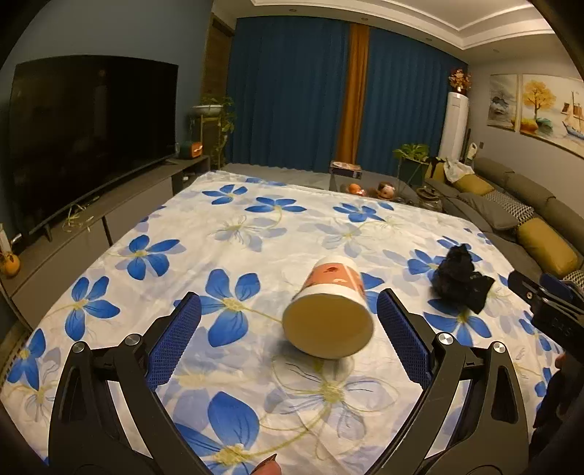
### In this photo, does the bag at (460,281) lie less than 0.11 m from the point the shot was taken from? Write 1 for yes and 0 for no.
0

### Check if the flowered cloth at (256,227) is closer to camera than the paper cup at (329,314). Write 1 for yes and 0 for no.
0

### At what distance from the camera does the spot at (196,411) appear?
Close to 0.113 m.

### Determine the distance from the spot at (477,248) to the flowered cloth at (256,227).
Around 0.483 m, point to point.

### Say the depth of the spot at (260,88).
Approximately 2.672 m.

